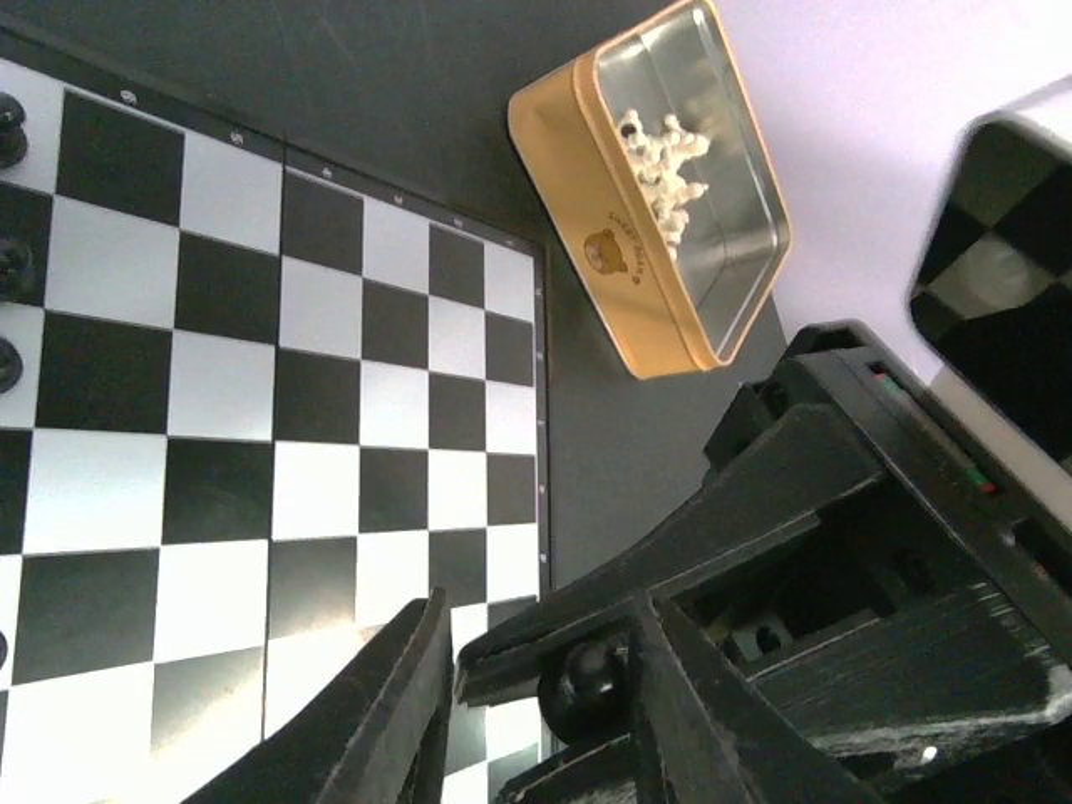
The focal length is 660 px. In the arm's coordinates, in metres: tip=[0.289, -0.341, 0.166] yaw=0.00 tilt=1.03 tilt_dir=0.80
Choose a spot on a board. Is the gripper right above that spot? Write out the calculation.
Board: at (273, 419)
Where the gripper would land: (177, 589)
Error right in the image ~ 0.023 m
Error up in the image ~ 0.053 m
Image right, in the arm's axes = (cos(yaw), sin(yaw)) = (cos(0.00), sin(0.00)) = (1.000, 0.000)
Image up, in the arm's axes = (-sin(yaw), cos(yaw)) = (0.000, 1.000)
Move = error right * image right + error up * image up = 0.023 * (1.000, 0.000) + 0.053 * (0.000, 1.000) = (0.023, 0.053) m
Target = tip + move = (0.289, -0.341) + (0.023, 0.053) = (0.312, -0.288) m
Distance to move = sqrt(0.023**2 + 0.053**2) = 0.058 m
Lined up (within 0.02 m)? 0.058 >= 0.02, so no
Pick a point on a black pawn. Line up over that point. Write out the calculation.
Black pawn: at (12, 116)
Where the gripper would land: (177, 589)
Error right in the image ~ -0.057 m
Error up in the image ~ 0.116 m
Image right, in the arm's axes = (cos(yaw), sin(yaw)) = (cos(0.00), sin(0.00)) = (1.000, 0.000)
Image up, in the arm's axes = (-sin(yaw), cos(yaw)) = (0.000, 1.000)
Move = error right * image right + error up * image up = -0.057 * (1.000, 0.000) + 0.116 * (0.000, 1.000) = (-0.057, 0.116) m
Target = tip + move = (0.289, -0.341) + (-0.057, 0.116) = (0.232, -0.225) m
Distance to move = sqrt((-0.057)**2 + 0.116**2) = 0.129 m
Lined up already (within 0.02 m)? 0.129 >= 0.02, so no
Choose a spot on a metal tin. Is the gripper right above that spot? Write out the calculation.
Metal tin: at (679, 317)
Where the gripper would land: (177, 589)
Error right in the image ~ 0.228 m
Error up in the image ~ 0.136 m
Image right, in the arm's axes = (cos(yaw), sin(yaw)) = (cos(0.00), sin(0.00)) = (1.000, 0.000)
Image up, in the arm's axes = (-sin(yaw), cos(yaw)) = (0.000, 1.000)
Move = error right * image right + error up * image up = 0.228 * (1.000, 0.000) + 0.136 * (0.000, 1.000) = (0.228, 0.136) m
Target = tip + move = (0.289, -0.341) + (0.228, 0.136) = (0.517, -0.205) m
Distance to move = sqrt(0.228**2 + 0.136**2) = 0.265 m
Lined up (within 0.02 m)? 0.265 >= 0.02, so no
